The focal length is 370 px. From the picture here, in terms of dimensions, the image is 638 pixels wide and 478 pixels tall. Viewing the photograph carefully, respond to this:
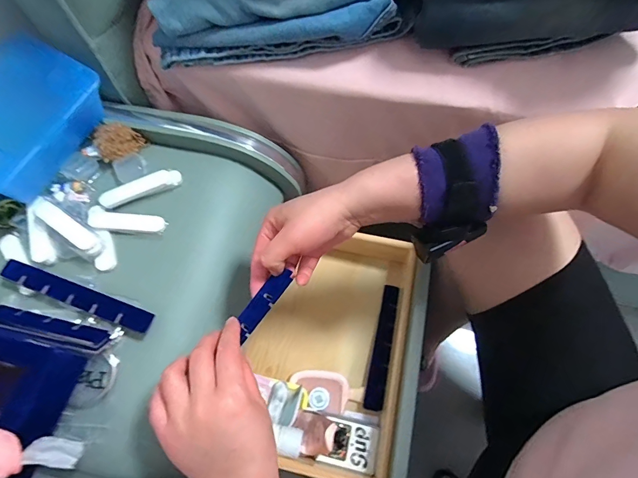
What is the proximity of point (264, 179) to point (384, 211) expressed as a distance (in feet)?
0.740

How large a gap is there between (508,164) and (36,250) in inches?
19.76

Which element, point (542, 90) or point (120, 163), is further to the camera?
point (120, 163)

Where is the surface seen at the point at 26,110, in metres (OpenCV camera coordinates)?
(-0.307, -0.134, 0.391)

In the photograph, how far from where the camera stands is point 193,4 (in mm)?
386

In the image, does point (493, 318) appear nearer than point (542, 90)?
No

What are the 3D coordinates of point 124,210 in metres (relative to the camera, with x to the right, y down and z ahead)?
(-0.237, -0.035, 0.455)

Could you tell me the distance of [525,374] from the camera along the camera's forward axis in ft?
1.652

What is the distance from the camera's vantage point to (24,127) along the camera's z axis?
388 millimetres

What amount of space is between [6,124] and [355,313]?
499mm

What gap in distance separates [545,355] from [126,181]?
586 mm

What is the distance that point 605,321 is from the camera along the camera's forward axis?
0.448 m

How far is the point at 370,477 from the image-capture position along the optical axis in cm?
47.7

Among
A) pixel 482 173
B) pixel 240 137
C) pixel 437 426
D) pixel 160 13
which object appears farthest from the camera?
pixel 437 426

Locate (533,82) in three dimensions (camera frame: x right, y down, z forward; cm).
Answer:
(22.7, -16.6, 39.5)

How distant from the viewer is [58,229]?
415 mm

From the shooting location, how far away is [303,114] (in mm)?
467

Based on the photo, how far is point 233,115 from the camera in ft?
1.682

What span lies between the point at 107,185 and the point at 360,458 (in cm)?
47.9

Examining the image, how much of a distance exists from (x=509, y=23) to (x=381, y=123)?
0.160m

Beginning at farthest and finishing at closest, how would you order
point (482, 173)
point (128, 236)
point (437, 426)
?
1. point (437, 426)
2. point (128, 236)
3. point (482, 173)

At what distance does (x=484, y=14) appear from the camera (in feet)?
1.181

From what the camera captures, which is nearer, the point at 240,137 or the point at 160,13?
the point at 160,13
